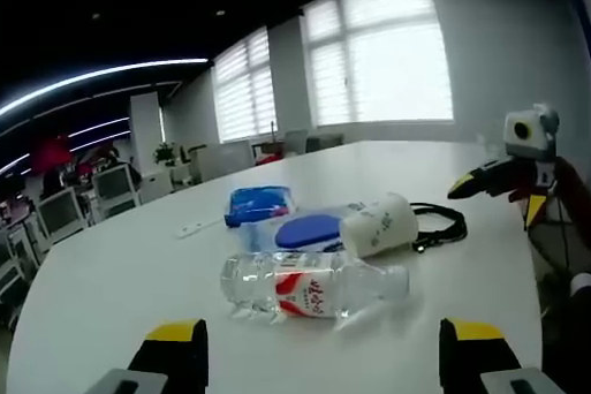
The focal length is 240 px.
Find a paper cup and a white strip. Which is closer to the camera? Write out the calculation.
Paper cup: at (386, 225), depth ~ 28.5 cm
White strip: at (151, 63), depth ~ 277.4 cm
Compare the depths: 28.5 < 277.4
Closer: paper cup
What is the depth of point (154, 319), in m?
0.208
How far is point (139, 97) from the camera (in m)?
3.811
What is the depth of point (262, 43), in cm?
300.5
